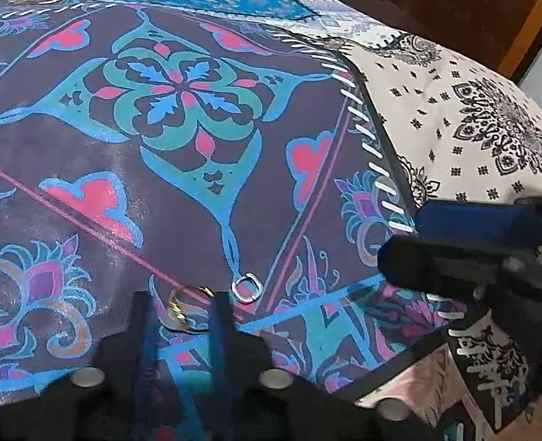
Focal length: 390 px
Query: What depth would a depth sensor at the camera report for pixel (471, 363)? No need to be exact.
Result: 15 centimeters
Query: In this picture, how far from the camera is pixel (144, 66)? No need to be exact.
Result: 15 centimeters
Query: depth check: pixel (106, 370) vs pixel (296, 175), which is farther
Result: pixel (296, 175)
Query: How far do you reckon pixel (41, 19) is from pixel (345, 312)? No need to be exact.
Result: 20 centimeters
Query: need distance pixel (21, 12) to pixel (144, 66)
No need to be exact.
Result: 9 centimeters
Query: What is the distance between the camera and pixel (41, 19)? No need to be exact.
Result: 15 centimeters
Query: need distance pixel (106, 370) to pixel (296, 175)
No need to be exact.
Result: 11 centimeters
